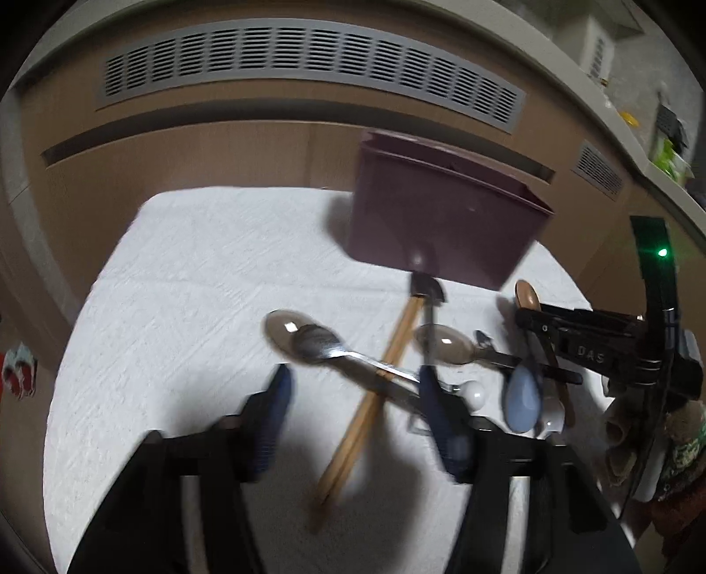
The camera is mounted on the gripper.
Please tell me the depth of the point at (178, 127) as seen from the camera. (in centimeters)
22.6
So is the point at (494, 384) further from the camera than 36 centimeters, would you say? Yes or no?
No.
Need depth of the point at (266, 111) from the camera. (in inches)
9.9
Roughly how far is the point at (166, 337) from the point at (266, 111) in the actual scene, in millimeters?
265
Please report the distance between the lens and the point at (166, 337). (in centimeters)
15.2
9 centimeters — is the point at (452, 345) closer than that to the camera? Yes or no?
No.
